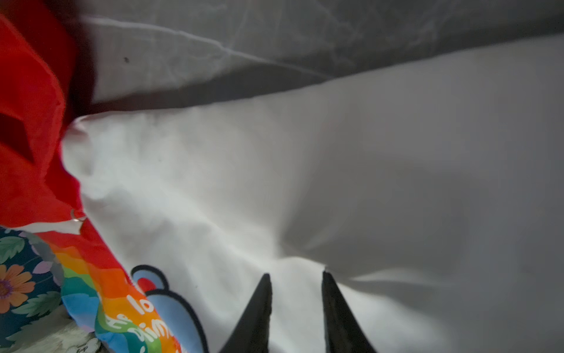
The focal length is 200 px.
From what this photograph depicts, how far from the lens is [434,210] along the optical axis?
7.3 cm

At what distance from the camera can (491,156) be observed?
6.1 cm

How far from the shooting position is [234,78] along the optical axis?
0.290 feet

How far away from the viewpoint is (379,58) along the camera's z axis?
65 mm

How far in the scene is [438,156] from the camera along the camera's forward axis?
67 millimetres

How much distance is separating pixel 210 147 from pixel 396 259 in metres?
0.092

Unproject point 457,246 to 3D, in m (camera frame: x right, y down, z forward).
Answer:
(0.063, 0.025, 0.073)

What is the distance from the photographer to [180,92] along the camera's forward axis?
0.104m

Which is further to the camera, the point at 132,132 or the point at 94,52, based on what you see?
the point at 94,52

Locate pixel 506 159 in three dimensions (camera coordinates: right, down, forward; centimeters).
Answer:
(6.6, -0.4, 5.9)

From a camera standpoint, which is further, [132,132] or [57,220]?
[57,220]

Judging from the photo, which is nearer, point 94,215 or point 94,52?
point 94,52

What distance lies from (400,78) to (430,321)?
0.294ft

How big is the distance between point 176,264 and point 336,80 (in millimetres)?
142

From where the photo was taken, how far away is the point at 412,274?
8.1 cm

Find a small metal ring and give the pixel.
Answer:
(78, 218)

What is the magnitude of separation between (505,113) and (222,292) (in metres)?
0.150

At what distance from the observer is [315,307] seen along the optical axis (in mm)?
102
